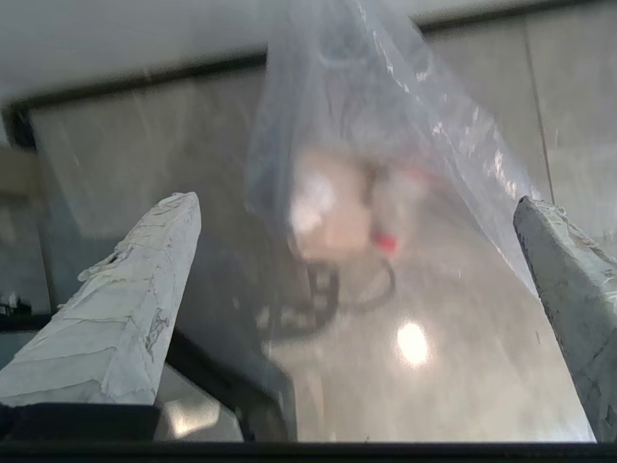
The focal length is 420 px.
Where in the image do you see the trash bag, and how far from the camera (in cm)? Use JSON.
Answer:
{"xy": [362, 128], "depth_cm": 36.8}

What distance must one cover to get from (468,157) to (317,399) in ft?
1.558

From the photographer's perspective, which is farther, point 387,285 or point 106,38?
point 387,285

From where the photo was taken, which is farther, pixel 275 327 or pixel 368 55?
pixel 275 327

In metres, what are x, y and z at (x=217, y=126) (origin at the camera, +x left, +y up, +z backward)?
(0.144, 0.168, -0.669)

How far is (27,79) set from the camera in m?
0.602

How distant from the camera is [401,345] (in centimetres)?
65.7

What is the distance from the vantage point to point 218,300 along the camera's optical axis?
0.674 meters

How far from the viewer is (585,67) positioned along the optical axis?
24.36 inches

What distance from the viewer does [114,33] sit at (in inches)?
20.31

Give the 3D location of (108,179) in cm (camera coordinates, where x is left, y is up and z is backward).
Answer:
(32.4, 8.5, -68.4)

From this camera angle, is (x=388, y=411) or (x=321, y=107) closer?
(x=321, y=107)

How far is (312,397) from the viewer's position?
0.670 meters

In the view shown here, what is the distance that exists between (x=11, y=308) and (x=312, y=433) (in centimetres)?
46.1

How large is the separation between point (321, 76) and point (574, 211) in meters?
0.518

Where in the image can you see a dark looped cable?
(392,280)

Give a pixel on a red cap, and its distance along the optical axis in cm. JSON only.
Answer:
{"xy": [386, 242], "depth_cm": 60.9}

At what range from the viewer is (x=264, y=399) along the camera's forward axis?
22.10 inches

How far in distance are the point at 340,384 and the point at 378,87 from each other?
50.0 centimetres

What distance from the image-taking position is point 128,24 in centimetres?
50.1
